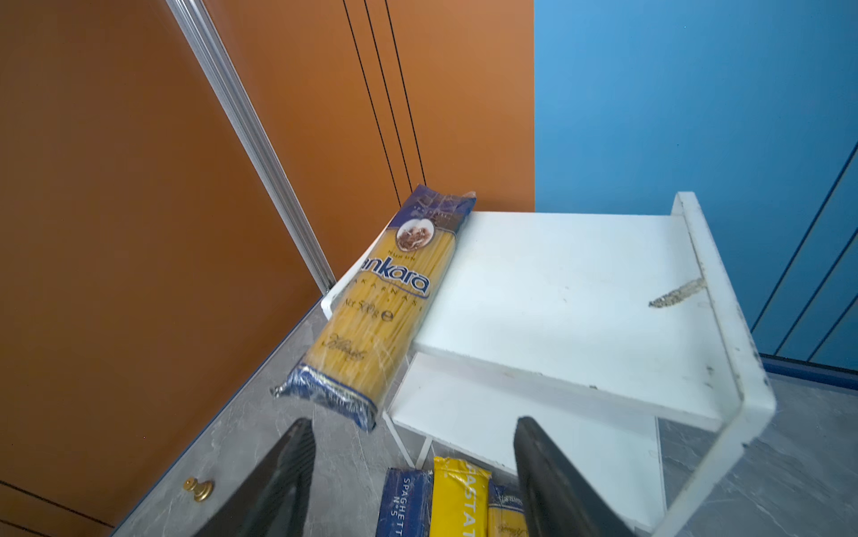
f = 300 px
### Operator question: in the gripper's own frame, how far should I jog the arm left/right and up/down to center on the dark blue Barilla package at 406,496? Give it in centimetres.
2.1 cm to the left, 38.6 cm down

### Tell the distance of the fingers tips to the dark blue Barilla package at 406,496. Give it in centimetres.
42.8 cm

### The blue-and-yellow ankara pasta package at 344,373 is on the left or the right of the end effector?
left

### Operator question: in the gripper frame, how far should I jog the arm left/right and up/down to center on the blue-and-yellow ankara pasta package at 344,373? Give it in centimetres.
5.3 cm to the left, 6.6 cm down

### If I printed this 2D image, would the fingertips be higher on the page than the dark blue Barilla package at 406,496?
yes

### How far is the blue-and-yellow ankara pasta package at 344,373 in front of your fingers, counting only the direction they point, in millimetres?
88 mm

